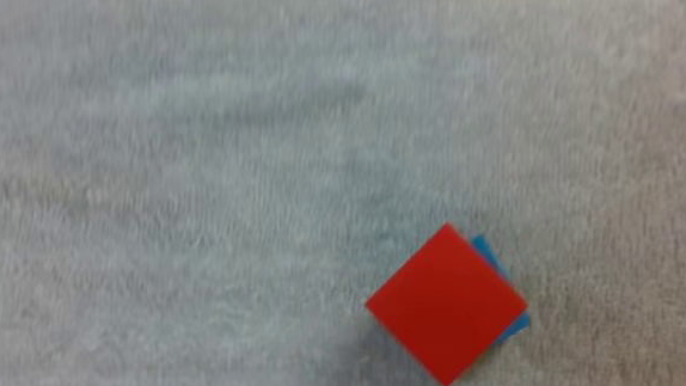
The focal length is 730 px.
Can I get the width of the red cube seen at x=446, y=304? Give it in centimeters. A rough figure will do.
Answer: roughly 4cm
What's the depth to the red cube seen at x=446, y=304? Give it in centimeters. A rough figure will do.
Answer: Somewhere near 24cm.
